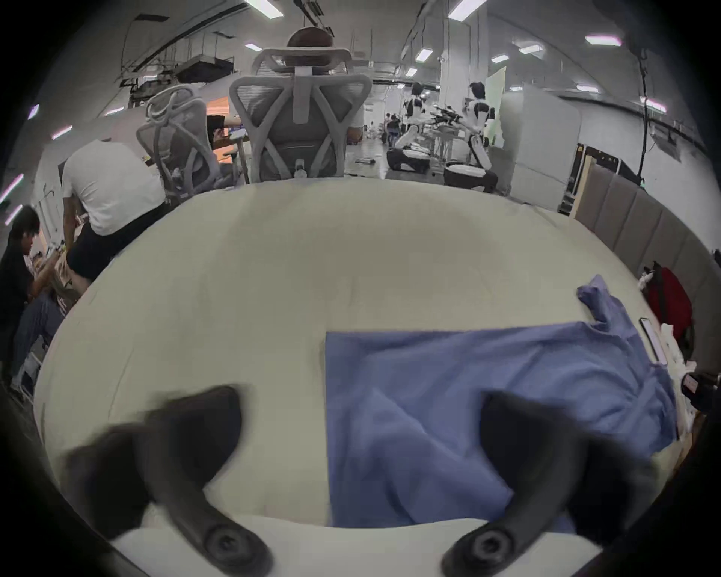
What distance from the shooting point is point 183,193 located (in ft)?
2.930

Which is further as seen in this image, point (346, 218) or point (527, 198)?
point (527, 198)

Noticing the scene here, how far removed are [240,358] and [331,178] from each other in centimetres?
76.9

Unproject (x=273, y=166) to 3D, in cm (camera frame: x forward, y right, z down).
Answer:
(76.8, -37.7, -52.5)

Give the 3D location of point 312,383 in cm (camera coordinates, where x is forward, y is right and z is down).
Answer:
(19.1, -4.7, 9.1)

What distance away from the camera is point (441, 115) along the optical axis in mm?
2069

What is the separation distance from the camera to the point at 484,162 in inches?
84.58

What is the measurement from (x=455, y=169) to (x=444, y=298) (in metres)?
2.698

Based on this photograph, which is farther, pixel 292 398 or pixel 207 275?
pixel 207 275

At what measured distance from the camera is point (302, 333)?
0.236 m

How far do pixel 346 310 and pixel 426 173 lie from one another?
11.462 ft

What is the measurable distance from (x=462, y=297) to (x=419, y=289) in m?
0.065

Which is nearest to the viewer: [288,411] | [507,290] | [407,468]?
[407,468]

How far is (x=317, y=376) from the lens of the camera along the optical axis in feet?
0.648

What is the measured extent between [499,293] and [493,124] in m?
3.544

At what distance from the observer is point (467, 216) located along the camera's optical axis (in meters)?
0.520

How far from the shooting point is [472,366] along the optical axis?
0.200 meters

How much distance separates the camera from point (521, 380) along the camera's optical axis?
7.13 inches

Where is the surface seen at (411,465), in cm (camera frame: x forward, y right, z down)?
(13.1, 4.0, 14.3)

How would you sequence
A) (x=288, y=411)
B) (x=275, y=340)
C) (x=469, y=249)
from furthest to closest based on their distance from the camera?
(x=469, y=249)
(x=275, y=340)
(x=288, y=411)

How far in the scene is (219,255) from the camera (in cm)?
36.5

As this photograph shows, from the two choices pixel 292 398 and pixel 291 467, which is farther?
pixel 292 398

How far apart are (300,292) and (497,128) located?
3.663 meters
